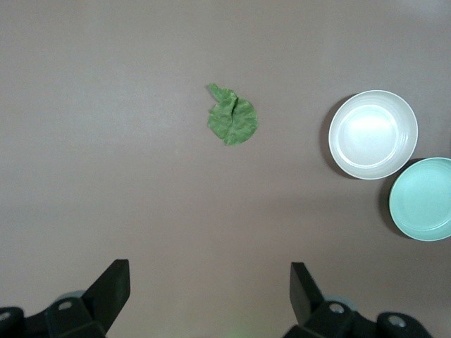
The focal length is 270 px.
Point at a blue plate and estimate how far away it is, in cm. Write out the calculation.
Location: (420, 193)
Opposite edges: (419, 160), (419, 239)
Size in the image = 239 - 160 = 79 px
Physical size ≈ 18.9 cm
Distance = focal length × physical size / size in the image = 270 × 18.9 / 79 = 64.6 cm
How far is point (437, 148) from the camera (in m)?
0.629
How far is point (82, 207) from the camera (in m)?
0.656
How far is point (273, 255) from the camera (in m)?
0.670
